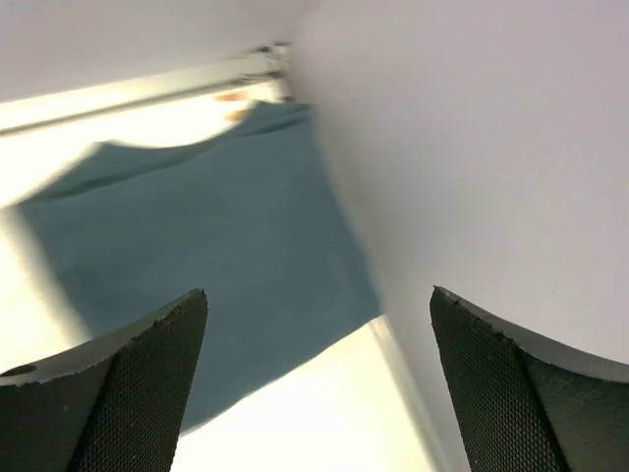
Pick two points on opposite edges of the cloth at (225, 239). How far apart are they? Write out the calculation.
Real size ≈ 25.3 cm
Endpoints: (85, 323), (328, 179)
Size in the image = √((328 - 85)² + (323 - 179)²) = 282 px
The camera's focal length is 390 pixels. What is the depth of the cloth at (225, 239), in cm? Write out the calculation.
Distance from the camera = focal length · real size / size in the image = 390 · 25.3 / 282 = 35.0 cm
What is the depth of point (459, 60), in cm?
27.1
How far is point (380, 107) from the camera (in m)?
0.34
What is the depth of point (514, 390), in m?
0.09
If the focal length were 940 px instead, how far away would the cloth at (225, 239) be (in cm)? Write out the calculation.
Distance from the camera = focal length · real size / size in the image = 940 · 25.3 / 282 = 84.3 cm
